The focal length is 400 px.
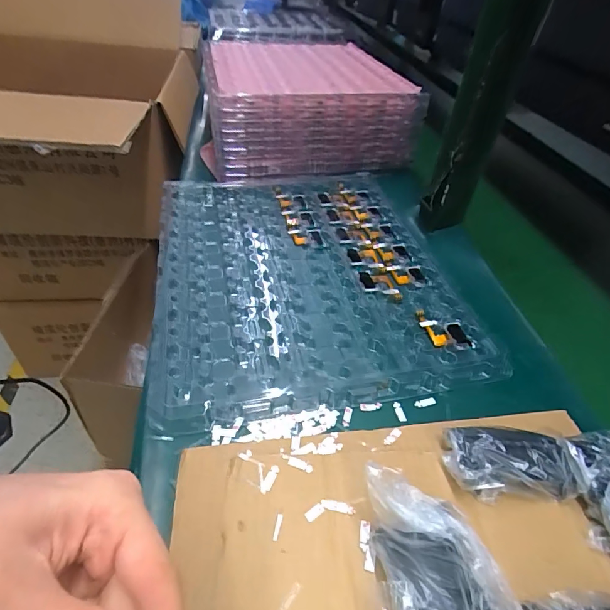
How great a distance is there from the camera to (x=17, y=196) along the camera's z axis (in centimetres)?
70.6

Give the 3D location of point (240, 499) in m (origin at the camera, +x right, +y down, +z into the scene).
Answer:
(-0.041, 0.125, 0.257)

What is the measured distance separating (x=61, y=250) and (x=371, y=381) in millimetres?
854

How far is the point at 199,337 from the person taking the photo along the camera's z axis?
14.19 inches

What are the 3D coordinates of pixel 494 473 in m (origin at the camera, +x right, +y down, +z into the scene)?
(0.121, 0.107, 0.255)

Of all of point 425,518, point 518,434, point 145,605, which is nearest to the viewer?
point 145,605

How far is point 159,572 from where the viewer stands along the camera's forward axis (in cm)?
15.5

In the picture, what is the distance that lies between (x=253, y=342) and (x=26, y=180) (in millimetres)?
593

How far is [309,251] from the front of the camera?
469 mm

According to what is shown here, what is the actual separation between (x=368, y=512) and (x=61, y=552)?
171 millimetres

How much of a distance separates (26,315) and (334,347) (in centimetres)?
94.5

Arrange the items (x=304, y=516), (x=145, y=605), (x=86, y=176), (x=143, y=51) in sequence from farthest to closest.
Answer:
(x=143, y=51) → (x=86, y=176) → (x=304, y=516) → (x=145, y=605)

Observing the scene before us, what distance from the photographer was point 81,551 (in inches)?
6.31

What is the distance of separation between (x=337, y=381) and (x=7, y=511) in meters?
0.225

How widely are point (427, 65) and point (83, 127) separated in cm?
127.4

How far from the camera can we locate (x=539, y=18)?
14.15 inches

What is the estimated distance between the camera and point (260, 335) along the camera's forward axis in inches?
14.45

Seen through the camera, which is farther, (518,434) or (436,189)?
(436,189)

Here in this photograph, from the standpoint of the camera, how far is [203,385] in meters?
0.319

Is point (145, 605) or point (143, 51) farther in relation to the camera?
point (143, 51)

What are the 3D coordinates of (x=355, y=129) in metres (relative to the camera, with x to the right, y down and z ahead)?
(0.074, -0.256, 0.585)

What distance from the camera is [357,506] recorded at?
10.09 inches

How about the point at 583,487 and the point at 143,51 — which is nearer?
the point at 583,487
